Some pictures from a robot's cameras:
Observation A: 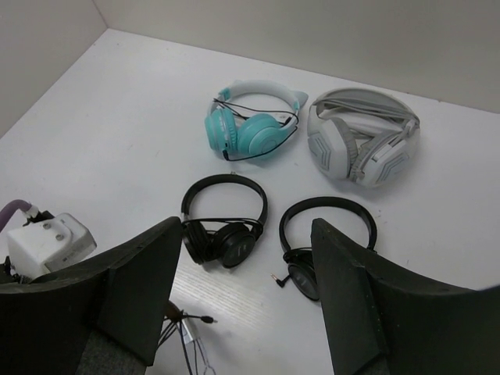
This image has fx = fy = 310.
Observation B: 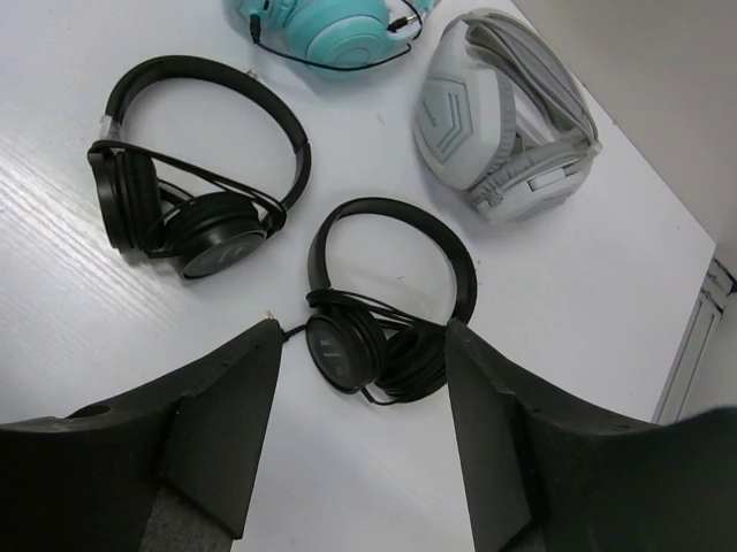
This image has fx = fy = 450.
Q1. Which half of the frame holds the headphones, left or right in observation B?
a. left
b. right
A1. a.

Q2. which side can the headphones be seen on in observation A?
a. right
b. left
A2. a.

